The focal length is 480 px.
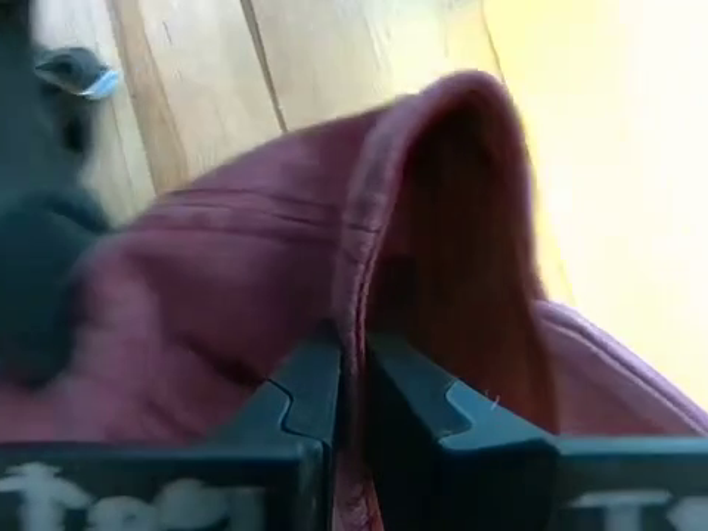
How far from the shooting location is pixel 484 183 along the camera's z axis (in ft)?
0.398

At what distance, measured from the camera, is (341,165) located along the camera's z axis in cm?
11.3

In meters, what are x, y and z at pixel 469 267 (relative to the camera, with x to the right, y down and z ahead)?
(0.029, 0.001, 0.124)

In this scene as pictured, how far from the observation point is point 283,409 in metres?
0.065

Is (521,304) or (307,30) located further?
(307,30)

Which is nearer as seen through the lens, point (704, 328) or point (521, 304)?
point (521, 304)

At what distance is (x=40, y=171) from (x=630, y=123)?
0.191 metres

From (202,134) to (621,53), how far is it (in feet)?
0.519

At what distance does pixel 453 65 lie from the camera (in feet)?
0.570

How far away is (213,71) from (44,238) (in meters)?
0.086

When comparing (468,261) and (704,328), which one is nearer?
(468,261)

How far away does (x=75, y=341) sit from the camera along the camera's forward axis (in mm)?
105

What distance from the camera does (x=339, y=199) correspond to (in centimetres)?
11.2

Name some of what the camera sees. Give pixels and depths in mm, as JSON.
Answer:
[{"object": "maroon hat", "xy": [394, 252], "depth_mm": 121}]

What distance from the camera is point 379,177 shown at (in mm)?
106

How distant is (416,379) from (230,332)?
5.6 cm

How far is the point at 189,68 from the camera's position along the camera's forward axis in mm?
153

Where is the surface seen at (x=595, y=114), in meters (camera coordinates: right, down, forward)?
(0.087, -0.055, 0.182)
